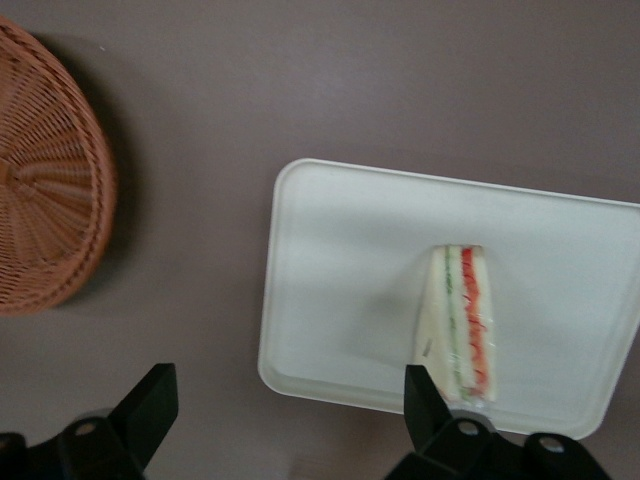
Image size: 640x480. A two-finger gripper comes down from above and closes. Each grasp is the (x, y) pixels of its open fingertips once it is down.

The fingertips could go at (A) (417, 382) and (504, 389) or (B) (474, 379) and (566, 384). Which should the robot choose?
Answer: A

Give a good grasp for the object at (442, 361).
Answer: [[429, 370], [496, 381]]

